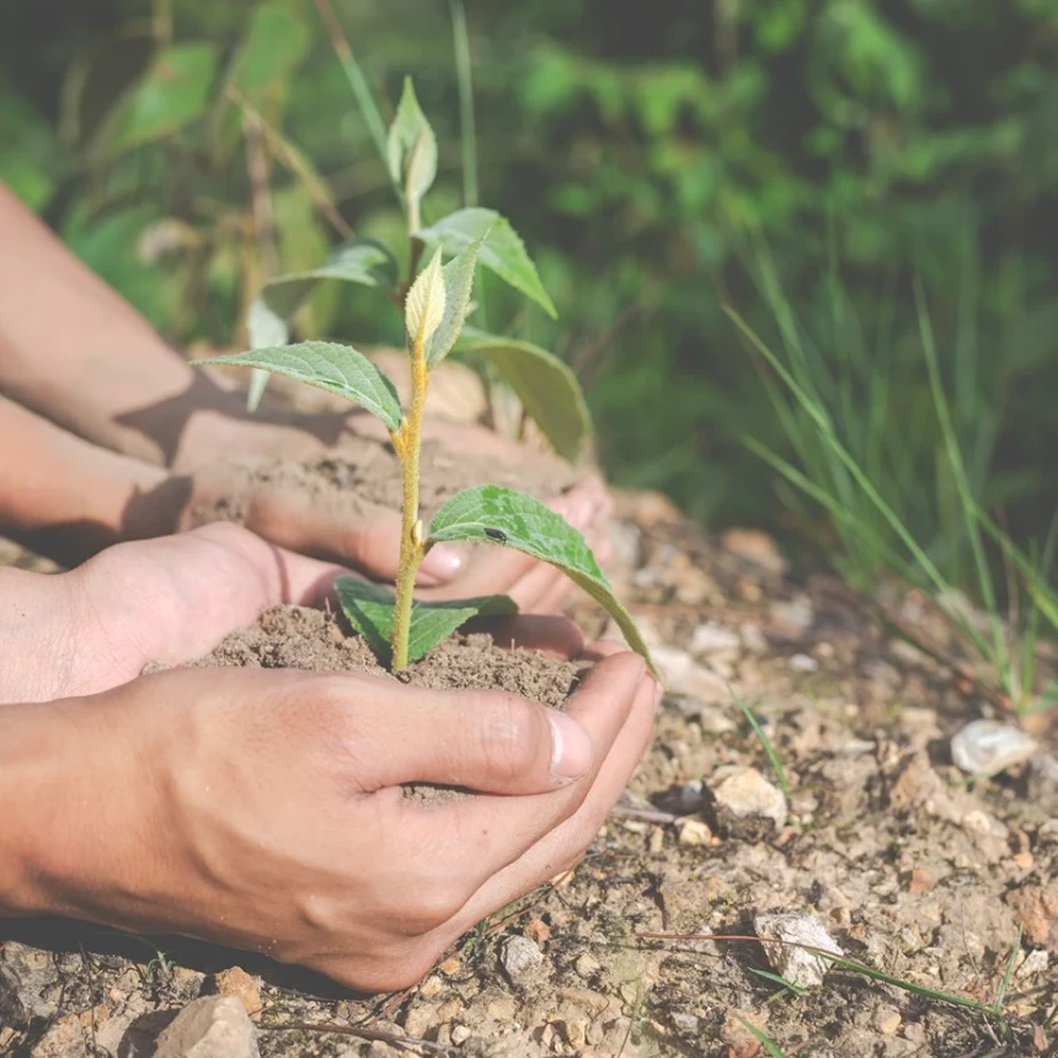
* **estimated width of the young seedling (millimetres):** 108
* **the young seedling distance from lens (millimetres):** 540
